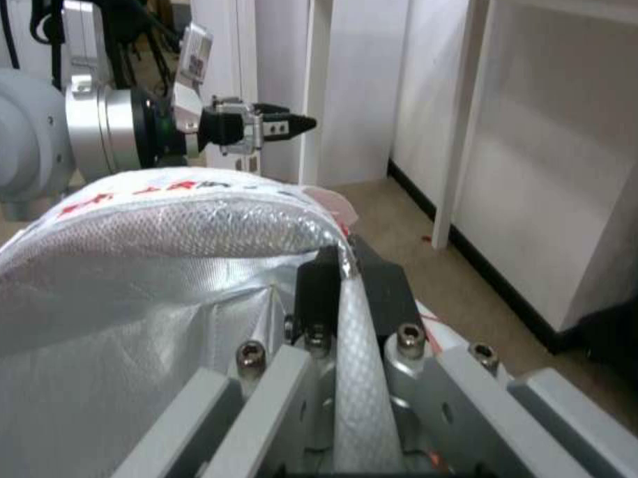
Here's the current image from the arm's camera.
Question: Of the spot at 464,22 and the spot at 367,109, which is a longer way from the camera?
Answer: The spot at 367,109.

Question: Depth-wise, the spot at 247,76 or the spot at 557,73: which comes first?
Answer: The spot at 557,73.

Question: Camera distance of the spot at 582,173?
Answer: 80.6 cm.

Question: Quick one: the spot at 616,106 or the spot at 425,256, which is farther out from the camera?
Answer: The spot at 425,256.

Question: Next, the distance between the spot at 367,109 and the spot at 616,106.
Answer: 85.8 cm.

